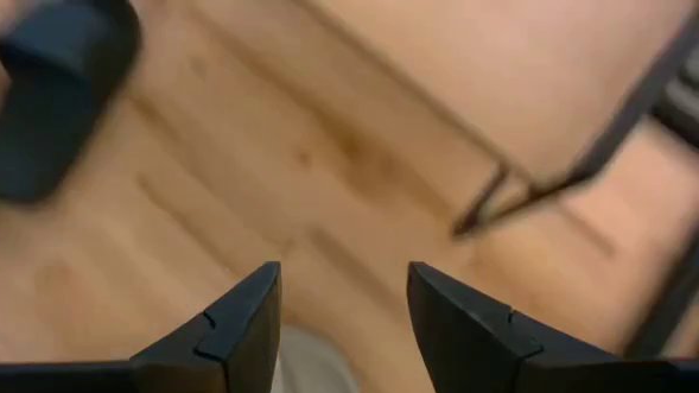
For this image, determine the depth of the point at (x=313, y=380). Give it in m.
Answer: 0.330m
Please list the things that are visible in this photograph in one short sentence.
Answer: The photograph shows a dark slide sandal, a black metal frame, a pale rounded object and two black gripper fingers above a wooden floor.
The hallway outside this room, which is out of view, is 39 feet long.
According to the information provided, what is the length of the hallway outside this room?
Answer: It is 39 feet.
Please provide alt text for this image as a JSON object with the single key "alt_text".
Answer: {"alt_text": "Blurry view past two open black gripper fingers toward a wooden floor, with a dark slide sandal at the upper left and a black metal frame at the right."}
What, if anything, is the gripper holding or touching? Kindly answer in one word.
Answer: Nothing
